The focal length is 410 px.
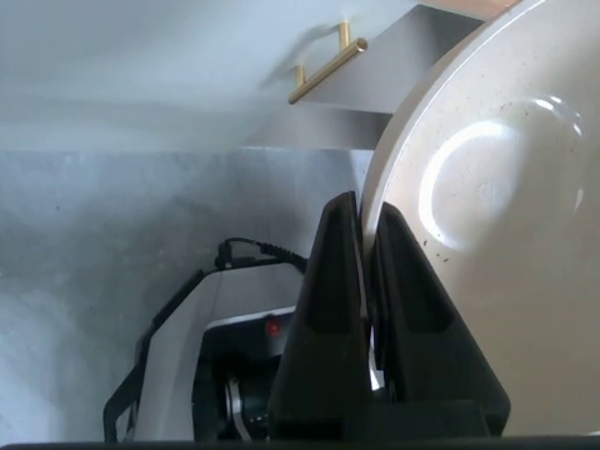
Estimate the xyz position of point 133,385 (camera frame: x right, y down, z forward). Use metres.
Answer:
(-0.278, 0.269, 0.695)

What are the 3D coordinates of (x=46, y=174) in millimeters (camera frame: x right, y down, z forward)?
(-464, -93, 779)

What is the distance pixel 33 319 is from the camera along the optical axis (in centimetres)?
78.6

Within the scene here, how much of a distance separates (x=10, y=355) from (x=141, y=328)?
222 mm

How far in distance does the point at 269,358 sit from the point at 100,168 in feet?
1.606

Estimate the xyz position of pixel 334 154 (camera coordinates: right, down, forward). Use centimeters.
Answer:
(9.0, -18.1, 103.5)

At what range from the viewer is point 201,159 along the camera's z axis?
89.9 cm

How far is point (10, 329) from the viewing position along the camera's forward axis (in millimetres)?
772

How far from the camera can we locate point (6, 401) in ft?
2.510

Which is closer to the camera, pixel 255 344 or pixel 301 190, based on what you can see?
pixel 255 344

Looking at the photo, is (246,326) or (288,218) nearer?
(246,326)

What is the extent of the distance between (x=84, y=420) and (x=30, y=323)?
223mm

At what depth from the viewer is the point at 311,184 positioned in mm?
1017

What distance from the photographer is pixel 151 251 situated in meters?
0.868

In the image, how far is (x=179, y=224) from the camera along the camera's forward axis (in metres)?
0.891

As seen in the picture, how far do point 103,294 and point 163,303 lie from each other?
11.6 centimetres

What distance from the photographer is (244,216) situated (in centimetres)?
95.3

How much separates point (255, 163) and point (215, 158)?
9.3cm

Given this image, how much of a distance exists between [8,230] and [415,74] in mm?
773

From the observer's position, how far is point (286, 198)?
0.994 meters
